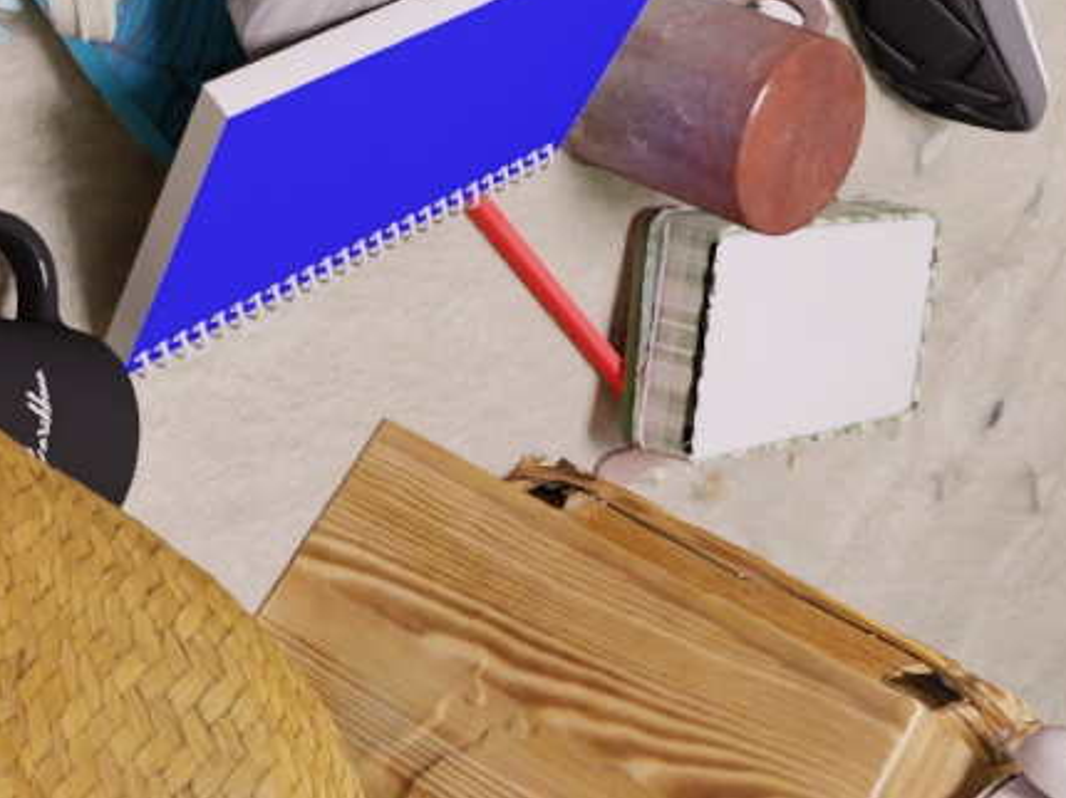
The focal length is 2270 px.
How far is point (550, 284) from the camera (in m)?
0.996
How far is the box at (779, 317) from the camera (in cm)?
109.6
